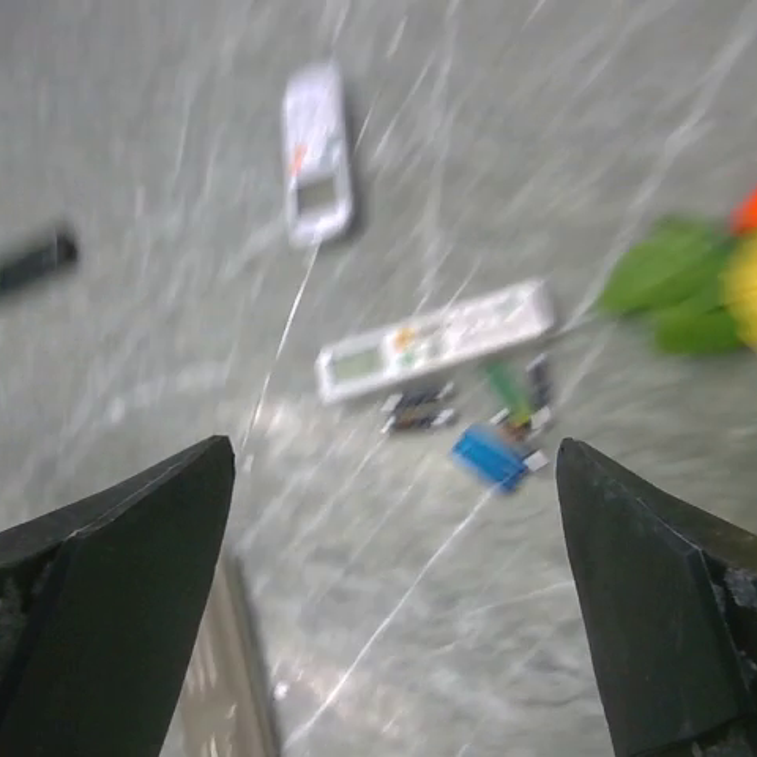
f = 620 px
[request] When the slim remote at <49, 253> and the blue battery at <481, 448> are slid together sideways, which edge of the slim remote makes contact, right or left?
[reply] right
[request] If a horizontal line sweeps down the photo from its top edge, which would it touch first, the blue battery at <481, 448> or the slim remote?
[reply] the slim remote
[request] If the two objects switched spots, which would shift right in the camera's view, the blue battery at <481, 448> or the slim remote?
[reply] the slim remote
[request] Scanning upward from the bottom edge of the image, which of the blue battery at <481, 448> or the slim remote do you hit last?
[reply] the slim remote
